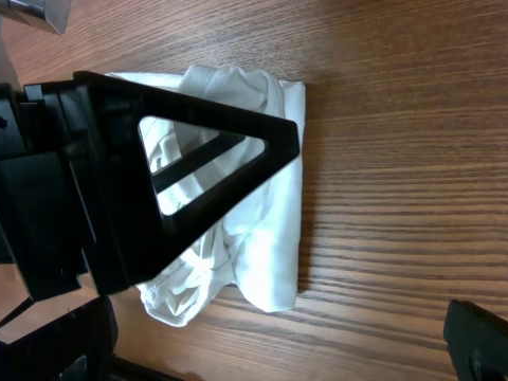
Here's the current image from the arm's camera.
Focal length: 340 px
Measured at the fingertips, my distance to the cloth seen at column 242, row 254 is 167 mm.
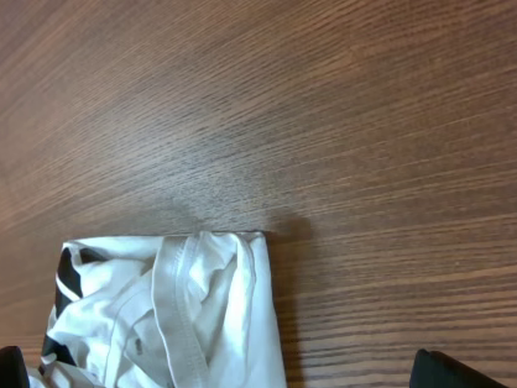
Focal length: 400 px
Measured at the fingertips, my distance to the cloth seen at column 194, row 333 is 176 mm.
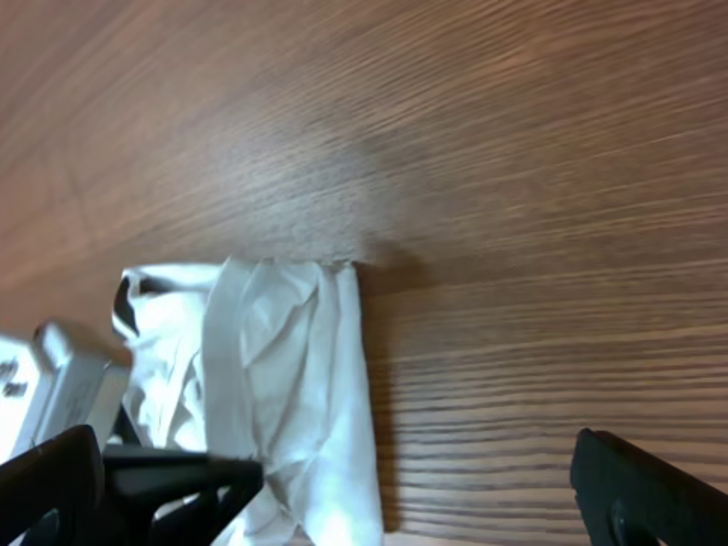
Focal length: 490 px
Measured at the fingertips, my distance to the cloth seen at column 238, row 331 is 171 mm.
